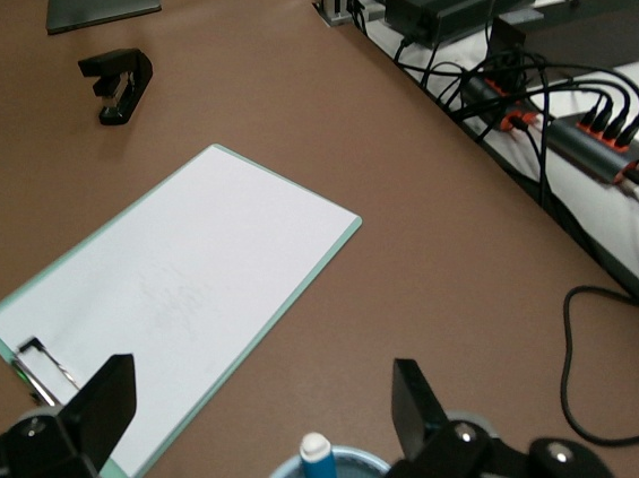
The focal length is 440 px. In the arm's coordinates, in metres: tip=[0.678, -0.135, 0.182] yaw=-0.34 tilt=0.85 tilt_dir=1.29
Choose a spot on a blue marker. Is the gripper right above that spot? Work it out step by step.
Blue marker: at (314, 450)
Where the gripper would land: (301, 472)
Offset right in the picture ~ 0.014 m
Offset up in the picture ~ -0.014 m, after correcting for the viewing angle (in raw pixels, the point is above the landing spot)
Picture right, in the arm's axes = (cos(yaw), sin(yaw)) = (cos(-0.34), sin(-0.34)) = (0.943, -0.333)
Picture up, in the arm's axes = (-sin(yaw), cos(yaw)) = (0.333, 0.943)
Move = offset right * picture right + offset up * picture up = 0.014 * (0.943, -0.333) + (-0.014) * (0.333, 0.943) = (0.009, -0.018) m
New position = tip + move = (0.678, -0.135) + (0.009, -0.018) = (0.687, -0.153) m
Length of the move = sqrt(0.009**2 + (-0.018)**2) = 0.02012 m
Lined up (within 0.02 m)? 0.02012 >= 0.02, so no
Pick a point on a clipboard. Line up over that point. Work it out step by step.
Clipboard: at (184, 280)
Where the gripper would land: (301, 472)
Offset right in the picture ~ -0.105 m
Offset up in the picture ~ 0.162 m
Picture right, in the arm's axes = (cos(yaw), sin(yaw)) = (cos(-0.34), sin(-0.34)) = (0.943, -0.333)
Picture up, in the arm's axes = (-sin(yaw), cos(yaw)) = (0.333, 0.943)
Move = offset right * picture right + offset up * picture up = -0.105 * (0.943, -0.333) + 0.162 * (0.333, 0.943) = (-0.045, 0.188) m
New position = tip + move = (0.678, -0.135) + (-0.045, 0.188) = (0.633, 0.053) m
Length of the move = sqrt((-0.045)**2 + 0.188**2) = 0.193 m
Already lined up (within 0.02 m)? 0.193 >= 0.02, so no
